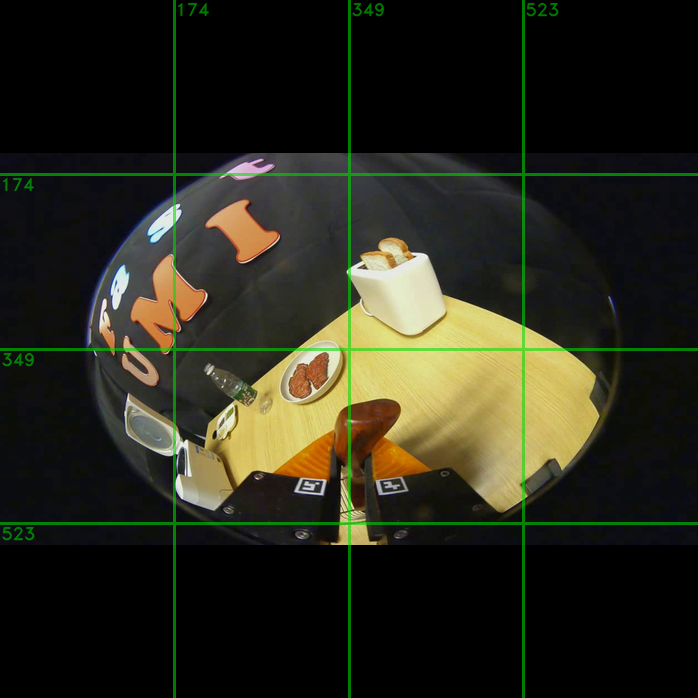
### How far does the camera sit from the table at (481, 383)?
~21.5 centimeters

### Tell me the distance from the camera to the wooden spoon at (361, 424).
~8.0 centimeters

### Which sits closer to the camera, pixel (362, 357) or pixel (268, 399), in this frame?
Pixel (362, 357)

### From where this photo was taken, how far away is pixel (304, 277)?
~54.4 centimeters

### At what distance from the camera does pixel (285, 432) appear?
~36.2 centimeters

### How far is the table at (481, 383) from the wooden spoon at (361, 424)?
~24.1 centimeters

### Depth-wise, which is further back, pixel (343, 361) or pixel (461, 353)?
Pixel (343, 361)

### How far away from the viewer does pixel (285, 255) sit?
~48.0 centimeters

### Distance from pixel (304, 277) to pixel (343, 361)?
~35.7 centimeters

